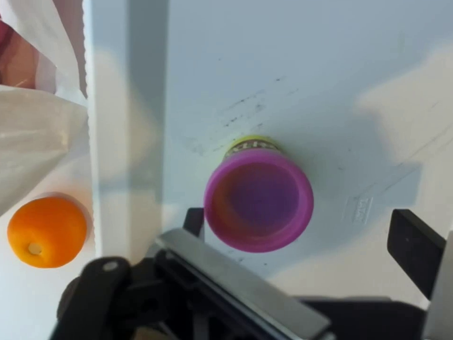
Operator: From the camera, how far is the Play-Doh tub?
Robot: 6.5 inches
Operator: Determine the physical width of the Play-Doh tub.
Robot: 2.0 inches
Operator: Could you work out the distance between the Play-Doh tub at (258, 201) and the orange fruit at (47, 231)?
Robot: 10.9 inches
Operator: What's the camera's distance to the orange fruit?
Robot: 13.9 inches
